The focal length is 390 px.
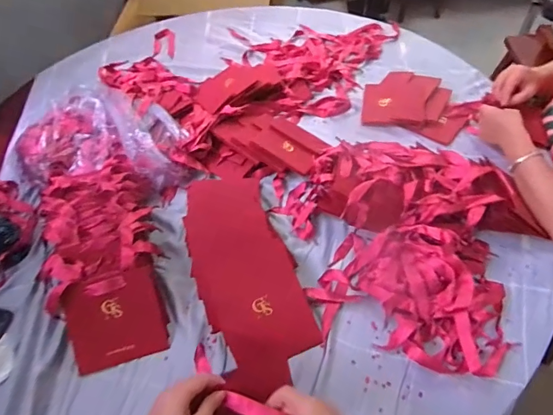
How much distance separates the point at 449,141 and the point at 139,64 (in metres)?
0.864

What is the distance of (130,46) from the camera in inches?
46.96

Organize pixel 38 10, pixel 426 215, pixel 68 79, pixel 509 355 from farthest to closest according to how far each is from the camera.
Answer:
pixel 38 10 > pixel 68 79 > pixel 426 215 > pixel 509 355

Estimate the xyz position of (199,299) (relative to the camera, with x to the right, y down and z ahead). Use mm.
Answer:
(-129, 154, 667)

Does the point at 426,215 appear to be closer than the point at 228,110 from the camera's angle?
Yes

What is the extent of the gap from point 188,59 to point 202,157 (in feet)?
1.483

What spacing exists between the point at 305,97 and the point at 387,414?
2.473 feet

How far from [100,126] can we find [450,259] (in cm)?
72.6

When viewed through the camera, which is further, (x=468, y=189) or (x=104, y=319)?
(x=468, y=189)

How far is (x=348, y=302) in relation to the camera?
0.666 m

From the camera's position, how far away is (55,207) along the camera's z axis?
28.28 inches

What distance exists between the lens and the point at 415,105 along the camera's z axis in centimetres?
93.3

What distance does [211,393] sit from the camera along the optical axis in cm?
47.0

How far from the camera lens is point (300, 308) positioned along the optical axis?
0.629 m

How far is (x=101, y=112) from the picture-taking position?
2.785 ft

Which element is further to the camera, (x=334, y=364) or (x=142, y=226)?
(x=142, y=226)

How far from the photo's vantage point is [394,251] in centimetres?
68.2

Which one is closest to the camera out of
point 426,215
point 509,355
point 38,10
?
point 509,355

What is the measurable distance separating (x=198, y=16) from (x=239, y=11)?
0.141 meters

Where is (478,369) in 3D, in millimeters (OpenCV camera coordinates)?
(293, 235, 577)

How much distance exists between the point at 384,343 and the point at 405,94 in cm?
61.7

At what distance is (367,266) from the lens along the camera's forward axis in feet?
2.284

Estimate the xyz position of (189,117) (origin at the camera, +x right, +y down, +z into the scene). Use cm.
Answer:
(-20.5, -21.3, 92.6)
